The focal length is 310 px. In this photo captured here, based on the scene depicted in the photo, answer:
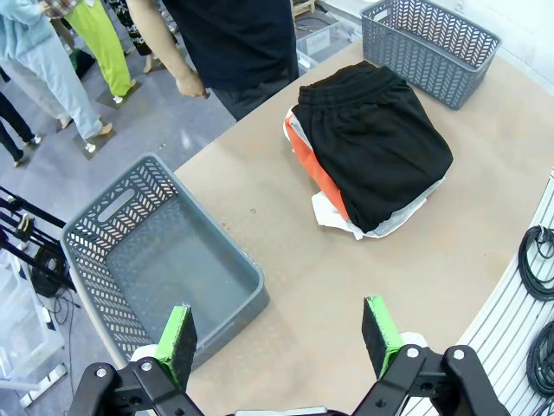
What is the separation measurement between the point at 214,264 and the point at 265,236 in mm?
99

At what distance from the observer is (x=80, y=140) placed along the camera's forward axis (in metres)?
2.013

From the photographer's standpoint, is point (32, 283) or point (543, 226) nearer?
point (543, 226)

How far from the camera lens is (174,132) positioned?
187.6 cm

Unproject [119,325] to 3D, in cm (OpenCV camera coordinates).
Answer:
(-23.5, 17.3, 40.5)

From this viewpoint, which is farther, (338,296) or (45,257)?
(45,257)

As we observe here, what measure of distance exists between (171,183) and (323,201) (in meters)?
0.257

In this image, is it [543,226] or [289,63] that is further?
[289,63]

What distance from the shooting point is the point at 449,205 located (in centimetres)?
50.5

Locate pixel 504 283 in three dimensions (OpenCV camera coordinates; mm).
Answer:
(505, 165, 551)

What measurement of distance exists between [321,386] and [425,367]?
1.264 feet

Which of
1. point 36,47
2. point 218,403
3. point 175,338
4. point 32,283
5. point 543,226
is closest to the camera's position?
point 175,338

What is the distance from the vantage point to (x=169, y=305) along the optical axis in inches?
19.36

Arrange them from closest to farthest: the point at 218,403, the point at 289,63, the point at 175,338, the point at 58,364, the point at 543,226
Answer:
the point at 175,338 → the point at 218,403 → the point at 543,226 → the point at 289,63 → the point at 58,364

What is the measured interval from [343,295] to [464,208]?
0.275m

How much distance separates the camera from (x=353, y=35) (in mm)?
2081

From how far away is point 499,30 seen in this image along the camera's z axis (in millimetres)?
1280

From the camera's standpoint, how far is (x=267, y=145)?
2.017 feet

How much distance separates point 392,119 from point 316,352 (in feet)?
1.196

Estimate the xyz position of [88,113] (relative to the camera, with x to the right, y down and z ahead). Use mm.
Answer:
(-1235, -625, 1737)

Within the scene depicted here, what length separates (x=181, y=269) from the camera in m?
0.518

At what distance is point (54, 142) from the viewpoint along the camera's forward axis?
2.074 m

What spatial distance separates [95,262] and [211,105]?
1625 millimetres
